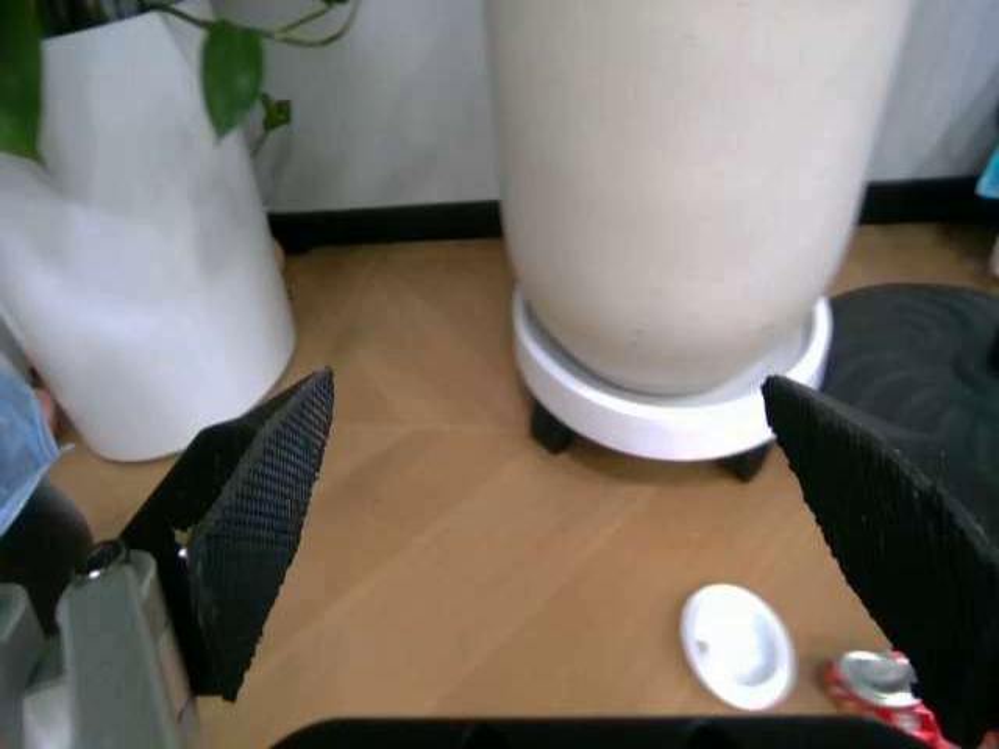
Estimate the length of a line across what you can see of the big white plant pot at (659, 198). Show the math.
Real span ≈ 36.2 cm
Endpoints: (501, 198), (862, 198)
Span in the image = 862 - 501 = 361 px
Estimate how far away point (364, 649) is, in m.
0.535
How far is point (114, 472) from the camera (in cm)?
74.6
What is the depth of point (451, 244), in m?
1.073
